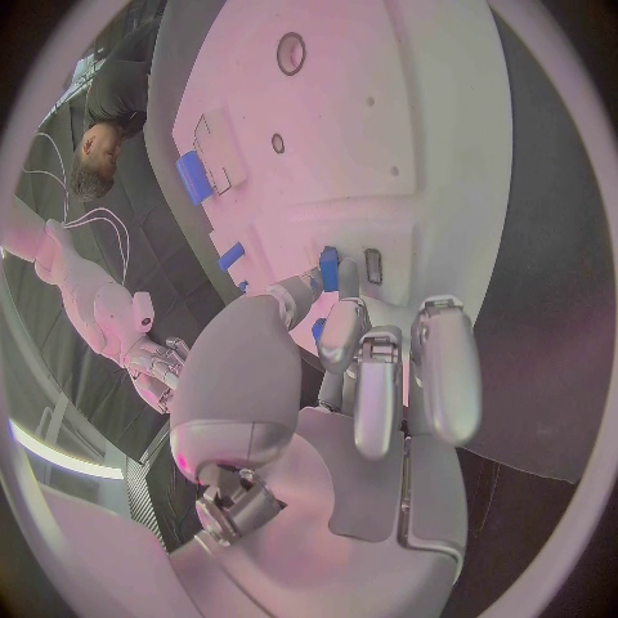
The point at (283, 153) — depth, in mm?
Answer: Roughly 106 millimeters
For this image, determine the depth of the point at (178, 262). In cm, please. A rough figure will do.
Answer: Roughly 86 centimeters
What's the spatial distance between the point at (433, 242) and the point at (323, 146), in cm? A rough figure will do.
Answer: Roughly 8 centimeters
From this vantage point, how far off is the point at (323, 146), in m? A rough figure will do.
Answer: Roughly 0.09 meters
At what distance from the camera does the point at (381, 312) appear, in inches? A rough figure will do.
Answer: Roughly 6 inches
